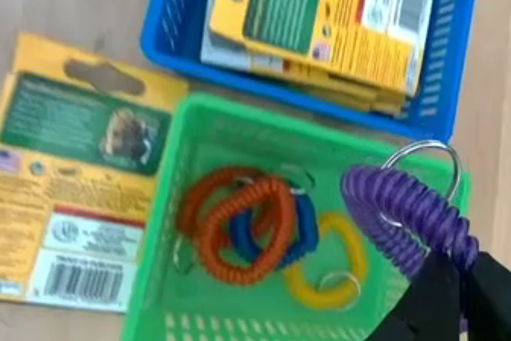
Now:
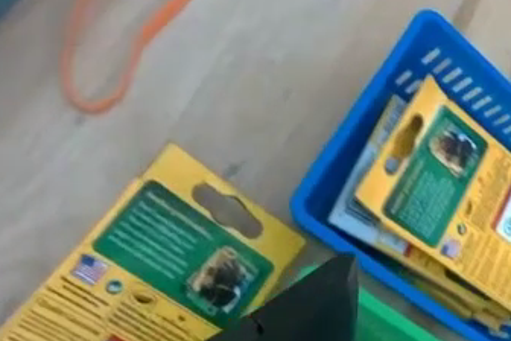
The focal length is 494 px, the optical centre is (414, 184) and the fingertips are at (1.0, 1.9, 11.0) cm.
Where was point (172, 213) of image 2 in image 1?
[56, 94]
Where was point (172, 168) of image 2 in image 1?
[35, 54]
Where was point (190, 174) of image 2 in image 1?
[54, 55]
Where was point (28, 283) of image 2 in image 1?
out of view
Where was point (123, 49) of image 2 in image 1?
out of view
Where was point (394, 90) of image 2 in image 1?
out of view
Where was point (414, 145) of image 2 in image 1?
out of view
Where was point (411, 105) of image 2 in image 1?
out of view
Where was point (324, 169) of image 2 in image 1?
[161, 11]
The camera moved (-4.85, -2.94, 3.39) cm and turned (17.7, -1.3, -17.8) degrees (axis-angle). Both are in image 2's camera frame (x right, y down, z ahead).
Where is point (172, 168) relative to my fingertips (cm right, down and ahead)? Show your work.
In image 1: (35, 54)
Lens distortion: small
Without the rotation = (35, 54) rotated by (-17.7, 1.3, 17.8) degrees = (106, 109)
Disparity in x = 106 - 172 = -66 px
Pixels from centre = 106 - 414 = -308 px
Depth = (focal length * move right - pixels from centre * move ahead) / disparity = (494 * (-4.85) - (-308) * 3.39) / (-66) = (-2395.9 - (-1044.12)) / (-66) = -1351.78 / (-66) = 20.5 cm
Right of the camera = (x - centre x) * depth / focal length = (172 - 414) * 20.5 / 494 = -10.0 cm
Down from the camera = (y - centre y) * depth / focal length = (168 - 184) * 20.5 / 494 = -0.7 cm
Offset = (right, down, depth) - fingertips = (-10.0, -0.7, 20.5) - (1.0, 1.9, 11.0) = (-11.0, -2.6, 9.5) cm
Between the fingers? no
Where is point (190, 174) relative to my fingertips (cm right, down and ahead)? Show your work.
In image 1: (54, 55)
Lens distortion: small
Without the rotation = (54, 55) rotated by (-17.7, 1.3, 17.8) degrees = (121, 115)
Disparity in x = 121 - 190 = -69 px
Pixels from centre = 121 - 414 = -293 px
Depth = (focal length * move right - pixels from centre * move ahead) / disparity = (494 * (-4.85) - (-293) * 3.39) / (-69) = (-2395.9 - (-993.27)) / (-69) = -1402.63 / (-69) = 20.3 cm
Right of the camera = (x - centre x) * depth / focal length = (190 - 414) * 20.3 / 494 = -9.2 cm
Down from the camera = (y - centre y) * depth / focal length = (174 - 184) * 20.3 / 494 = -0.4 cm
Offset = (right, down, depth) - fingertips = (-9.2, -0.4, 20.3) - (1.0, 1.9, 11.0) = (-10.2, -2.3, 9.3) cm
Between the fingers? no
